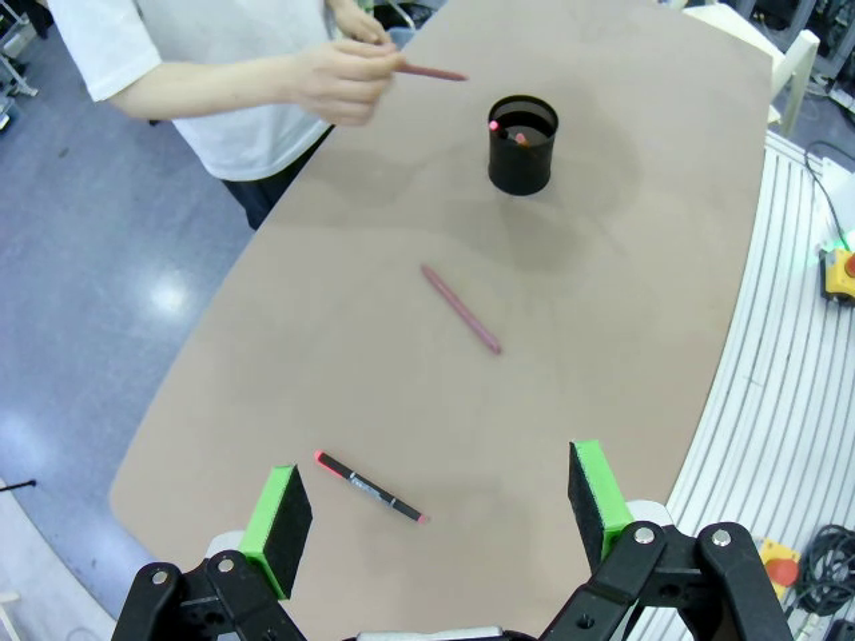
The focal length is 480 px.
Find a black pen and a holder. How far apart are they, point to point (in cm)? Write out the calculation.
Black pen: pixel (370, 488), depth ≈ 49.7 cm
Holder: pixel (521, 142), depth ≈ 55.7 cm
Offset in the image plane ≈ 43.7 cm
Depth offset = 55.7 - 49.7 = 6.0 cm
Total distance = sqrt(offset in the image plane^2 + depth offset^2) = sqrt(43.7^2 + 6.0^2) = 44.1 cm
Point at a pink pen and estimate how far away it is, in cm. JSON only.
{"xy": [461, 307], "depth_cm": 55.7}
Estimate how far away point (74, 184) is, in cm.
207.7
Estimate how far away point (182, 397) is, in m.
0.568
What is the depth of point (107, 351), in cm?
171.8
